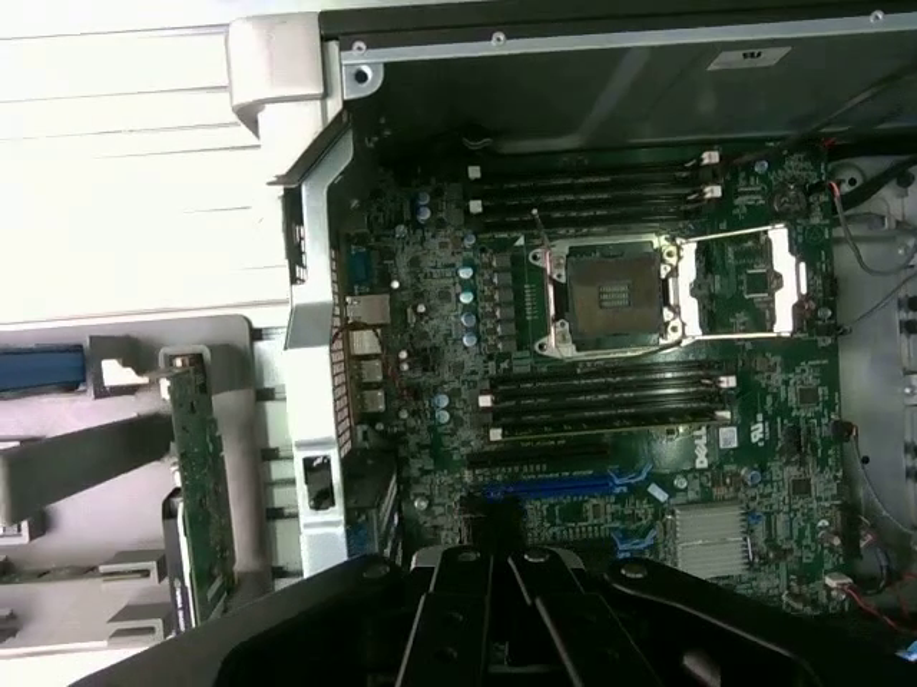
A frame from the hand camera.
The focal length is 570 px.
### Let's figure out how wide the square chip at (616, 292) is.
5.8 cm

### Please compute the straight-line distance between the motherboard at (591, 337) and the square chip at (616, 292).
3.2 cm

